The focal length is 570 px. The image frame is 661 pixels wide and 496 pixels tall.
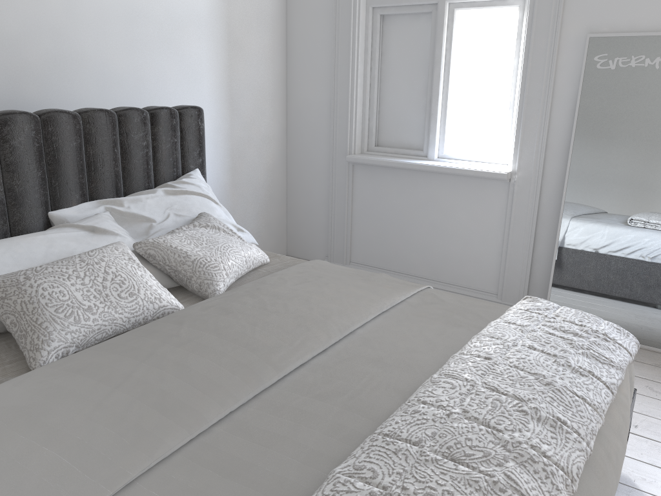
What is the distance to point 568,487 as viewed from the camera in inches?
43.6

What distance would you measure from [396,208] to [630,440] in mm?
1999

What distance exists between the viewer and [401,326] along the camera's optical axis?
182 cm

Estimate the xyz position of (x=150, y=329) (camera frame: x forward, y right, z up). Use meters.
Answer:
(1.66, -0.52, -0.24)

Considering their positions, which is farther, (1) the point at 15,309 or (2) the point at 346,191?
(2) the point at 346,191

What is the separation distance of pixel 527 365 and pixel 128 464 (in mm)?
968

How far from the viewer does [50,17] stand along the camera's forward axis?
2615 mm

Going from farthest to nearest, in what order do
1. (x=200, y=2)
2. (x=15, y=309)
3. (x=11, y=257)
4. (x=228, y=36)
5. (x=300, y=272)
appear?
(x=228, y=36), (x=200, y=2), (x=300, y=272), (x=11, y=257), (x=15, y=309)

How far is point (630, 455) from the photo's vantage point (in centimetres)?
210

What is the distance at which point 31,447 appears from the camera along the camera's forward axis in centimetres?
119

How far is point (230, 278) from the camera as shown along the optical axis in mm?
2140

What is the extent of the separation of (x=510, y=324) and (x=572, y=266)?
158 cm

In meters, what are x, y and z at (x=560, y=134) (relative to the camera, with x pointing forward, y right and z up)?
(3.09, 1.24, 0.60)

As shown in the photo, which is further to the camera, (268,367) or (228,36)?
(228,36)

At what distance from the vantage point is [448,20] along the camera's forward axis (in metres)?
3.40

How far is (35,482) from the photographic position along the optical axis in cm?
111

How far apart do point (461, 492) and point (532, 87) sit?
8.53 feet

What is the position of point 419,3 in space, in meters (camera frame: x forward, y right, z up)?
(3.45, 0.54, 1.46)

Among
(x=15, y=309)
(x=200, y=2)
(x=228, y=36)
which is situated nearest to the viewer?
(x=15, y=309)

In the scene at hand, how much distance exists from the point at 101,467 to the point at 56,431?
173 mm

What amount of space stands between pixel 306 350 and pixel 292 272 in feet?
2.09

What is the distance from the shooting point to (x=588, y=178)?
9.82ft
